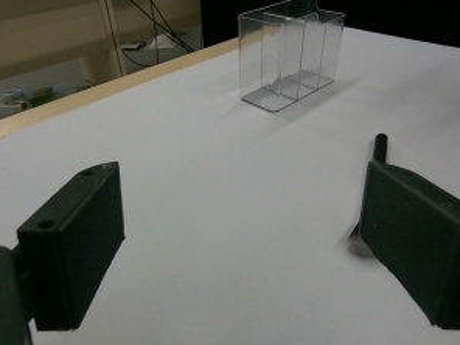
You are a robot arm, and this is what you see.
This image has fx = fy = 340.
Looking at the organizer, how wide is it, in cm? 12 cm
I'd like the distance from the camera to the organizer. Use cm. 37 cm
